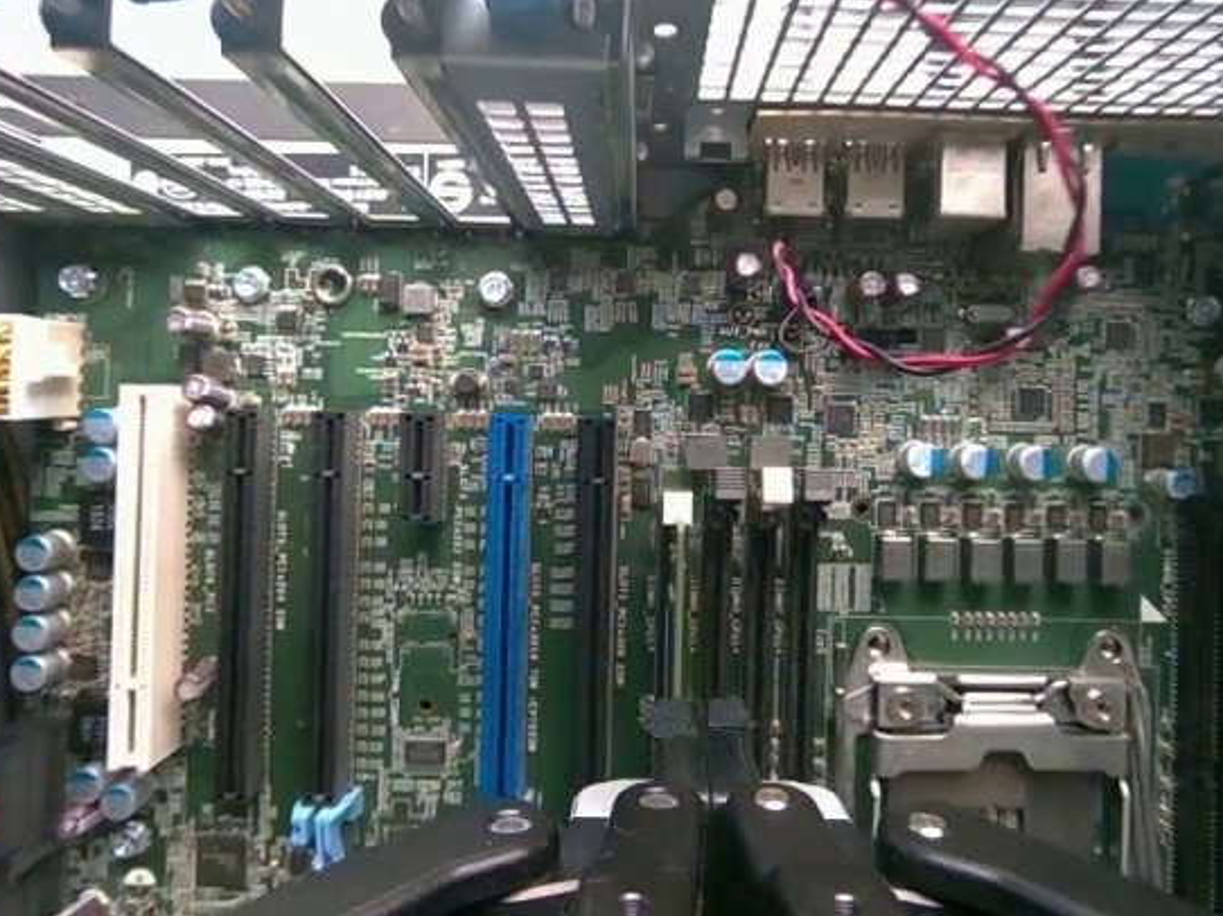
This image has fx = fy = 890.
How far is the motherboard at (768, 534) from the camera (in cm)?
21.4
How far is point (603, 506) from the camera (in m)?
0.21
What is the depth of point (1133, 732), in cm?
21.0
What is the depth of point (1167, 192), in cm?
21.3
